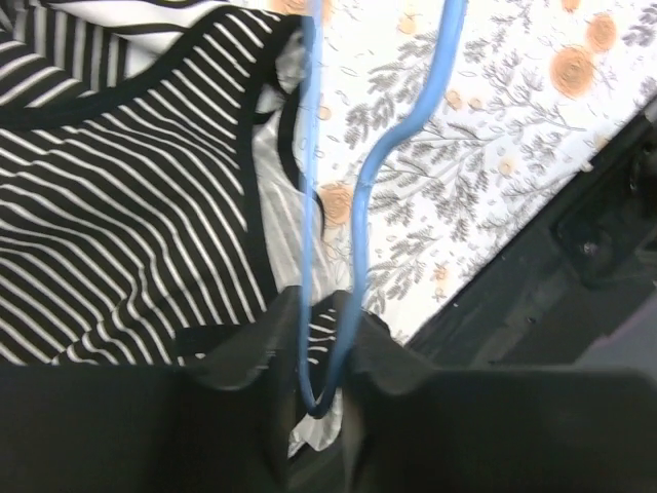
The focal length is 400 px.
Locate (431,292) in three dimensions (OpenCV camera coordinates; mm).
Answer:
(85, 32, 308)

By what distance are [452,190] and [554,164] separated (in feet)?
0.306

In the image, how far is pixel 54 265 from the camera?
210 mm

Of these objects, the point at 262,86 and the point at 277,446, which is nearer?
the point at 277,446

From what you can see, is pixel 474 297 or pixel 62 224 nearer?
pixel 62 224

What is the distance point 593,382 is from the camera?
0.109ft

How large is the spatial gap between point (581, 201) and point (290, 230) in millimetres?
242

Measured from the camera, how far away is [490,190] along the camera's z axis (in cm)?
31.0

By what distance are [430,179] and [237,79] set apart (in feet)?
0.499

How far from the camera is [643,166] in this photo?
323mm

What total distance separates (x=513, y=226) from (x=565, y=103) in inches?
4.20

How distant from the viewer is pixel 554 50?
31.1 cm

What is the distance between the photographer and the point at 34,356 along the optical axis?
214 mm

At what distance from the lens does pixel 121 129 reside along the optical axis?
9.01 inches

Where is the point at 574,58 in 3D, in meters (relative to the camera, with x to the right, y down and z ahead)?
(0.201, -0.152, 0.315)

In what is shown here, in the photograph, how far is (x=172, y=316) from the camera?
23.2 centimetres

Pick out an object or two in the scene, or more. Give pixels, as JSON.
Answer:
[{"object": "light-blue wire hanger", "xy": [359, 196]}]

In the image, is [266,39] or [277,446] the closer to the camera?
[277,446]
